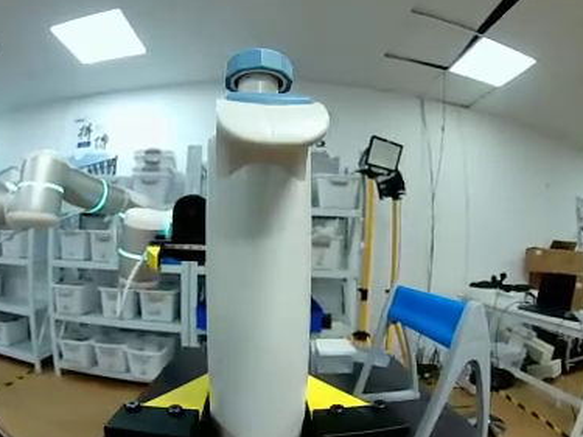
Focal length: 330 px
(1) I need to know if the spot at pixel x=13, y=92 is closer than 20 ft to the camera. Answer in JSON.
Solution: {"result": true}
(2) Estimate, in the real 3D scene, the distance from the spot at pixel x=5, y=171 to the spot at pixel x=330, y=307. (Unit: feet) Answer in JSON.
Solution: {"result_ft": 10.5}
(3) From the camera, how far is the spot at pixel x=5, y=171? (Unit: feet) Answer in JSON.
Solution: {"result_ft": 7.0}
(4) Could you work out the distance between the spot at pixel x=13, y=92 and the spot at pixel x=22, y=300? (Unit: feet) Answer in JSON.
Solution: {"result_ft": 7.1}
(5) I'd like the distance from the camera to the spot at pixel x=39, y=325. (Unit: feet) Answer in JSON.
Solution: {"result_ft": 6.8}
(6) Need depth of the spot at pixel x=330, y=307 from the camera. (Unit: feet) Answer in JSON.
Solution: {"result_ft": 8.8}
(7) How far does the spot at pixel x=22, y=300 lie from the point of view of this shot? (Unit: feet) Answer in JSON.
Solution: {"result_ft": 7.4}
(8) Ranking the spot at pixel x=87, y=179 and the spot at pixel x=322, y=314 by distance from the camera, which comes out farther? Answer in JSON.
Solution: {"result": "spot at pixel x=322, y=314"}
